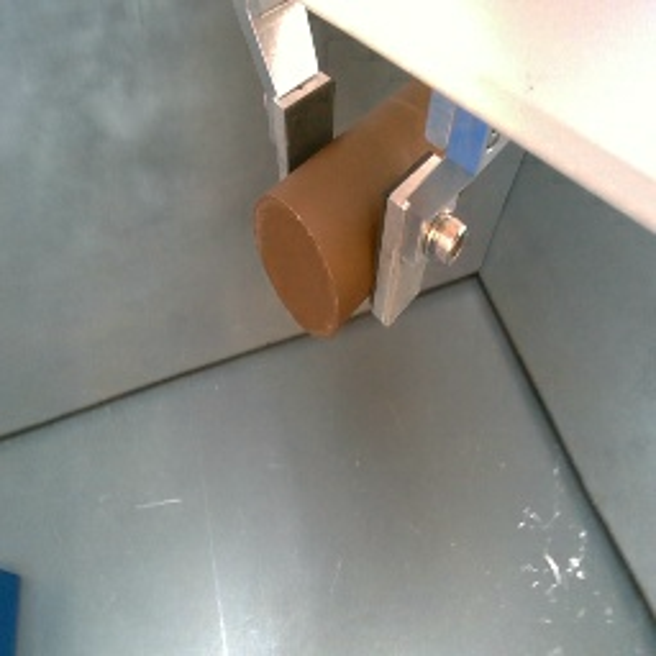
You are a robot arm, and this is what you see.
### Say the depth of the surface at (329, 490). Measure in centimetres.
It's 27.7 cm away.

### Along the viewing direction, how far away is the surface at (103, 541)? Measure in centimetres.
Roughly 26.1 cm from the viewpoint.

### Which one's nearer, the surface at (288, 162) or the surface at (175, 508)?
It's the surface at (288, 162).

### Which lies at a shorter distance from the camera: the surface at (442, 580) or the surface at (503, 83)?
I'd say the surface at (503, 83).

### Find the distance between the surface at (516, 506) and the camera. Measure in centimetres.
I'd say 27.3 cm.

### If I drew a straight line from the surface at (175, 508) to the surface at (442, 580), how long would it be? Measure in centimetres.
That's roughly 17.8 cm.

